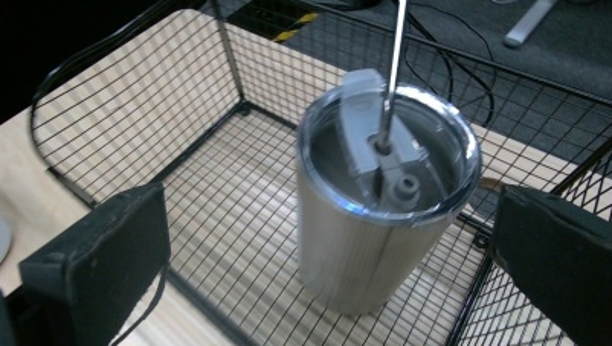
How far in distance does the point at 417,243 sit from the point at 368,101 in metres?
0.075

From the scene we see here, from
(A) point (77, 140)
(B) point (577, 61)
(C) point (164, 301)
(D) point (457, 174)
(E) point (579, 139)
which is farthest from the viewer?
(B) point (577, 61)

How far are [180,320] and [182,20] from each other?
47.0 cm

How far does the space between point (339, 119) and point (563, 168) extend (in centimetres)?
26.6

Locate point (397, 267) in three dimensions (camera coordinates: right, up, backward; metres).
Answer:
(0.048, -0.050, -0.176)

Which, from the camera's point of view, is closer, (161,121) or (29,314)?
(29,314)

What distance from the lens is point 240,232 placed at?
320 millimetres

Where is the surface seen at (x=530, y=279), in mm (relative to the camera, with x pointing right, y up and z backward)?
(49, -23, -73)

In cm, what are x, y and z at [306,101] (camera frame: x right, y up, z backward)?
(0.0, 8.9, -41.3)

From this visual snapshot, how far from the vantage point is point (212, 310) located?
27.7cm

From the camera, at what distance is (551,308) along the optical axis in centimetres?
6.9

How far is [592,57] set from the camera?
129.2 cm

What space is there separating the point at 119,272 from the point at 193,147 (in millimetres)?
331

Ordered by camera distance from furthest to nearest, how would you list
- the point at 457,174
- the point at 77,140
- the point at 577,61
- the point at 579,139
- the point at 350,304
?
1. the point at 577,61
2. the point at 579,139
3. the point at 77,140
4. the point at 350,304
5. the point at 457,174

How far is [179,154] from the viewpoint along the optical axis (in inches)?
14.65

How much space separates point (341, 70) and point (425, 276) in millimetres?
283

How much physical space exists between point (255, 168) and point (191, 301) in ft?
0.481

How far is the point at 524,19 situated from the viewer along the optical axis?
1386mm

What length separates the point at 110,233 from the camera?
6.0cm

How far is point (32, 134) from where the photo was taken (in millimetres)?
229

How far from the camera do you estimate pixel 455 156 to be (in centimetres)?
15.8

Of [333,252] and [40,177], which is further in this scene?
[40,177]
